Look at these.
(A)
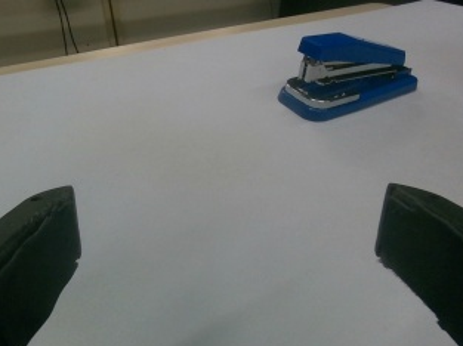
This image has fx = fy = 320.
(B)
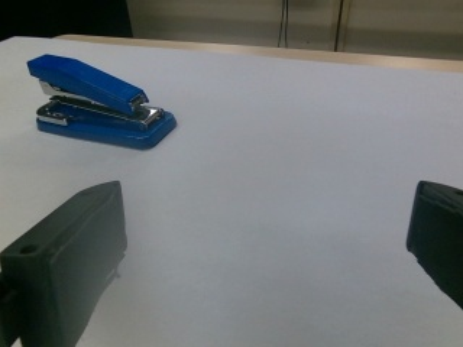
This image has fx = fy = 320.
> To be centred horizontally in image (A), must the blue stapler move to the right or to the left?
Left.
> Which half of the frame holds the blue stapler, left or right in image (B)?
Left.
